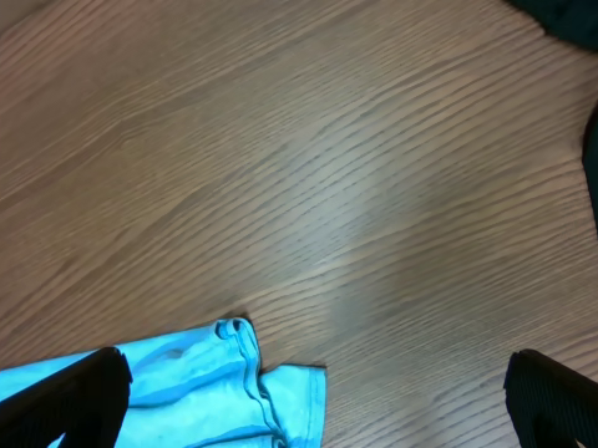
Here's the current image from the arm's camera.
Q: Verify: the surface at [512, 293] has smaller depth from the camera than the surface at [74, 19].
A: yes
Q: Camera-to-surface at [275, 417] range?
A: 40.8 cm
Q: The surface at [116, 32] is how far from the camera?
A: 42.9 cm
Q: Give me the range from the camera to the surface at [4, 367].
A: 47.3 cm
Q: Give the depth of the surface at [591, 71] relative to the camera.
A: 34.8 cm
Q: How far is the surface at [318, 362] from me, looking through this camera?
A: 40.4 cm
